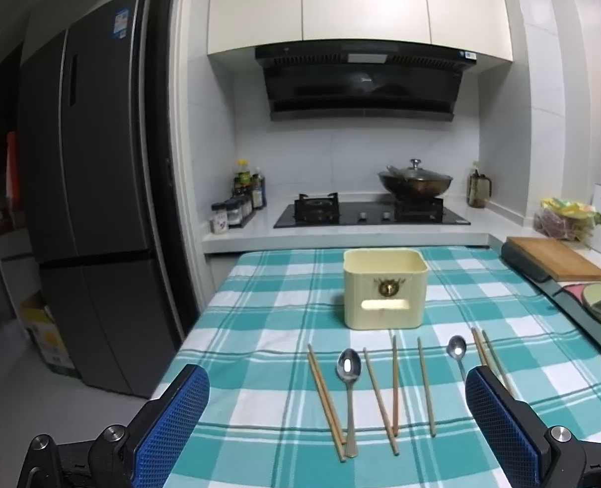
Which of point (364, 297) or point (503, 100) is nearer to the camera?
point (364, 297)

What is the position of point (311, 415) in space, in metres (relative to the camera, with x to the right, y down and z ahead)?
(0.011, 0.239, 0.381)

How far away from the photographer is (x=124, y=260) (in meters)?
1.051

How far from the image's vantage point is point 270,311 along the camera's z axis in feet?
2.204

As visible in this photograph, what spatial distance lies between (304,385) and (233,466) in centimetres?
17.8

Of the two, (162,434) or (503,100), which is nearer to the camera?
(162,434)

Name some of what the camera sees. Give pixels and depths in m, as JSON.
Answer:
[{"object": "dark fridge", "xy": [90, 209], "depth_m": 1.004}, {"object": "teal checked tablecloth", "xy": [287, 487], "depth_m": 0.269}, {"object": "cream plastic holder", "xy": [383, 288], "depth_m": 0.537}]

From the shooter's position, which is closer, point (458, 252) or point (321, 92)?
point (458, 252)

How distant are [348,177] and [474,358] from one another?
3.909ft

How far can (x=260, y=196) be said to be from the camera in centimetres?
145.5

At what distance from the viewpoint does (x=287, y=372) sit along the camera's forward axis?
47.6 cm

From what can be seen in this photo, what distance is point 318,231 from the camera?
3.427 feet

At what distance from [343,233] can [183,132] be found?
0.629 m

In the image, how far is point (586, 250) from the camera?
0.725 meters

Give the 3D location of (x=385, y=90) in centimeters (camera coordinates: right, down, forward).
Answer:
(35.8, -69.9, 121.8)

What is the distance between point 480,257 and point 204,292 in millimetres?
959

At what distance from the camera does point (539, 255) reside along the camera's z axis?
2.176 feet

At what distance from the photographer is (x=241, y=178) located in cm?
138.7
